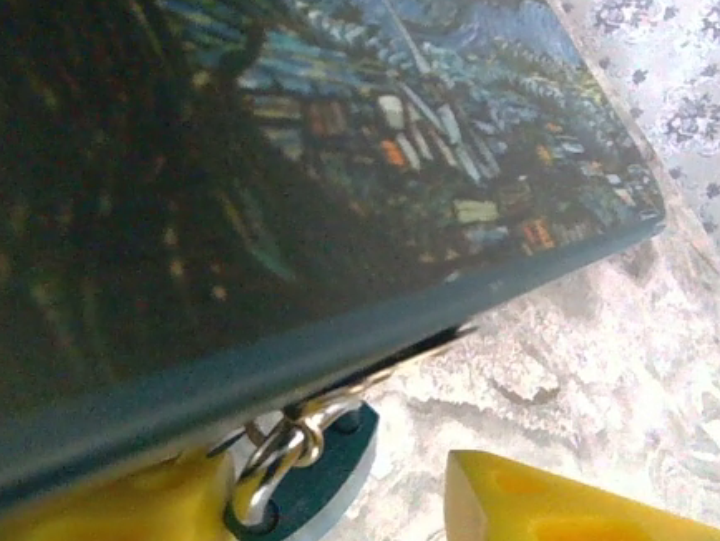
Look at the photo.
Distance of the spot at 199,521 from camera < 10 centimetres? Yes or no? Yes
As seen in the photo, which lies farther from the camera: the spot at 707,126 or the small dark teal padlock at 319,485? spot at 707,126
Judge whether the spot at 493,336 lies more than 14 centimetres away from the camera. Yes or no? Yes
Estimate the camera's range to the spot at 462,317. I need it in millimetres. 72
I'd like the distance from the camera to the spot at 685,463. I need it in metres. 0.268
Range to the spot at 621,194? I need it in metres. 0.111
